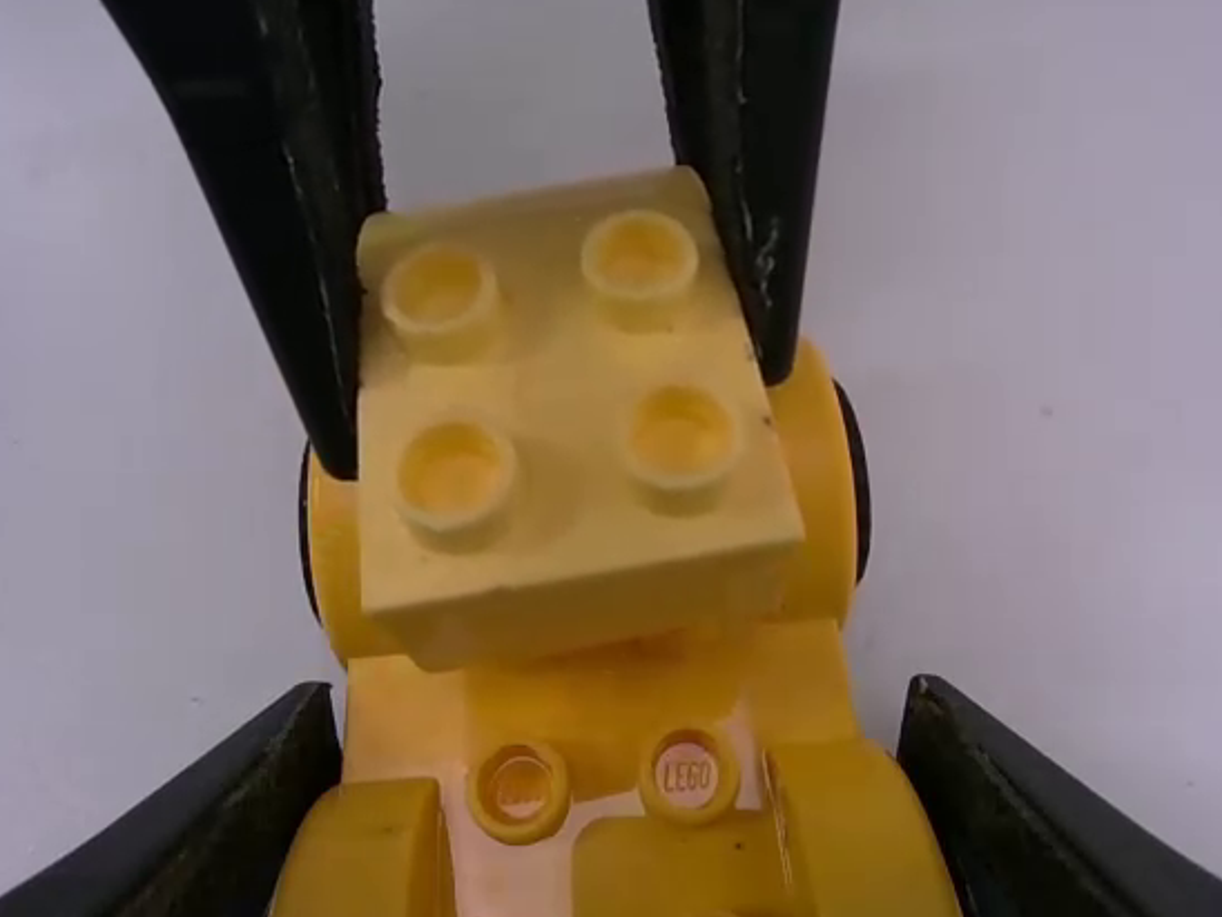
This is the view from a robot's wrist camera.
Q: Quick check: width of the pale block in mm? Answer in JSON.
A: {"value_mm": 34}
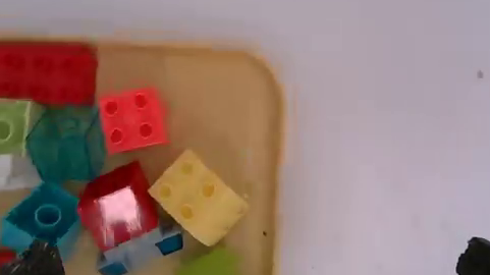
Q: Quick check: width of the pale yellow brick at pixel column 199, row 197 in mm? Answer in JSON.
A: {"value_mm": 33}
